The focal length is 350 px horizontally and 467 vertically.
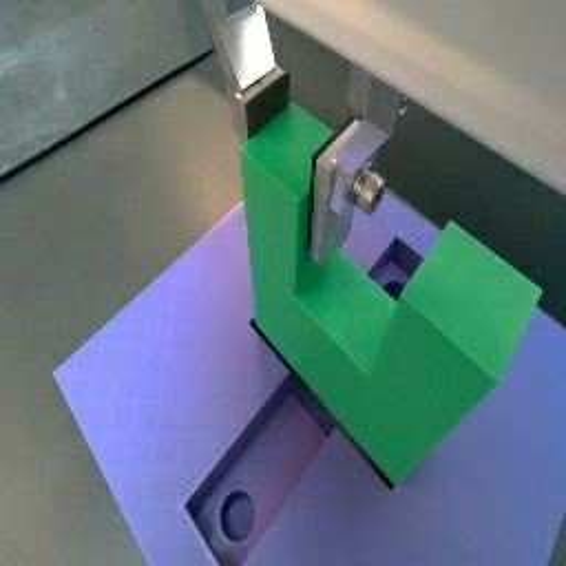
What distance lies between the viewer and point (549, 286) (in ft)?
0.877

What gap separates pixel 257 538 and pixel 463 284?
141 millimetres

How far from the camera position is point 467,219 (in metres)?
0.298

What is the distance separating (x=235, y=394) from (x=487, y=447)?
13.4 cm

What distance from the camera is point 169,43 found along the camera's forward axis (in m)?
0.430

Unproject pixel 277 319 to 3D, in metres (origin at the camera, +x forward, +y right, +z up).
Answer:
(0.181, 0.000, -0.014)

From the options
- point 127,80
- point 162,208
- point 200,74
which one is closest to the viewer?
point 162,208

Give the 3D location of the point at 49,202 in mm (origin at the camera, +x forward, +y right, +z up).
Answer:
(339, -225, 60)

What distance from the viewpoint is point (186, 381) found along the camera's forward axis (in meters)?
0.196

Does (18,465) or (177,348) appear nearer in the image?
(177,348)

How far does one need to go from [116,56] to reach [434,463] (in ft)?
1.453

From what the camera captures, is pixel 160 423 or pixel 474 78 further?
pixel 160 423

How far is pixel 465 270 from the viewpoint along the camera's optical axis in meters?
0.106

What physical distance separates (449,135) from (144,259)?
273 mm

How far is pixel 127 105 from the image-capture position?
1.349 ft

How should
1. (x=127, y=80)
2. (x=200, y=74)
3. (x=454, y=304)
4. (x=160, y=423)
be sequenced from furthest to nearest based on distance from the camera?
(x=200, y=74)
(x=127, y=80)
(x=160, y=423)
(x=454, y=304)

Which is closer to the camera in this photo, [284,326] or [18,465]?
[284,326]

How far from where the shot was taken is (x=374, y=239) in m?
0.241

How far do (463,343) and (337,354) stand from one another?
0.200 ft

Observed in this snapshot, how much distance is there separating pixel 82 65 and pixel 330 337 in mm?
394

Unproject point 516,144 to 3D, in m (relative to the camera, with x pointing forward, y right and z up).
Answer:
(0.062, 0.044, 0.019)

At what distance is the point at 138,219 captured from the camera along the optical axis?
0.327m

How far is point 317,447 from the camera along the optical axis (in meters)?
0.199
